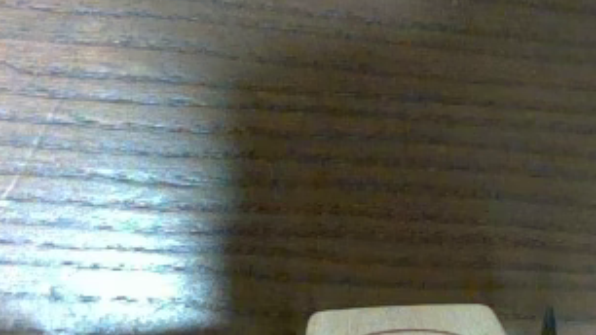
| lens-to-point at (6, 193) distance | 10 centimetres. |
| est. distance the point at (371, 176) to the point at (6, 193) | 5 centimetres. |
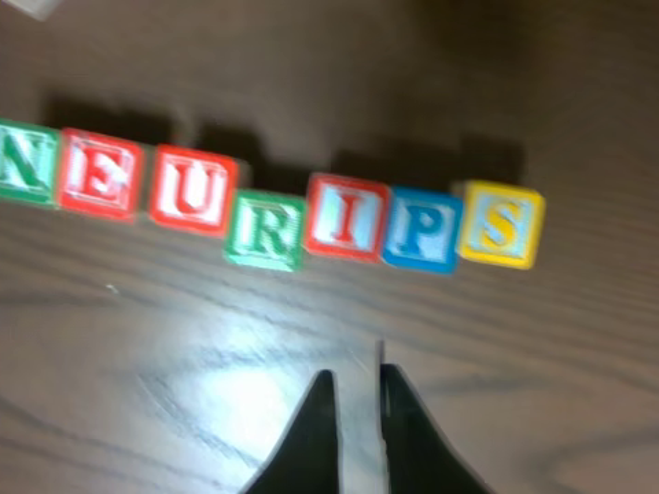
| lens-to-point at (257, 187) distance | 20 centimetres. |
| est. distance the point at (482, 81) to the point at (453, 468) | 18 centimetres. |
